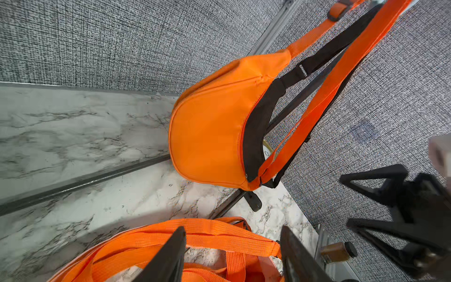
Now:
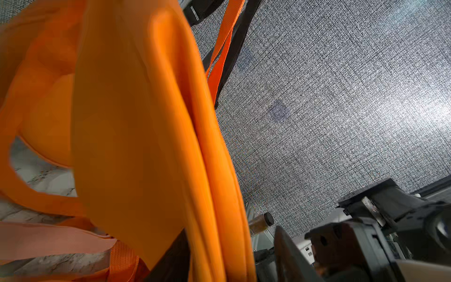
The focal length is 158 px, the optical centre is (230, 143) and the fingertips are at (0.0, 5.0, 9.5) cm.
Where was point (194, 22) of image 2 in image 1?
[302, 77]
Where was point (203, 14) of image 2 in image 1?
[312, 71]
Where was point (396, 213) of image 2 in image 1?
out of view
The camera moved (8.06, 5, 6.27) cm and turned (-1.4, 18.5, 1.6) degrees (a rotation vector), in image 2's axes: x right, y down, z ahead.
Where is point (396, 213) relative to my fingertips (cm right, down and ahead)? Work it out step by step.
In image 1: out of view, so can't triangulate
Depth by eye: about 16.4 cm
Right of the camera: about 17.4 cm
Down from the camera: about 6.8 cm
From the fingertips = (right, down, depth) - fingertips = (17.4, 6.8, 16.4) - (0.0, 5.0, 9.5) = (17.4, 1.8, 6.9) cm
Is that point where the fingertips would close? no
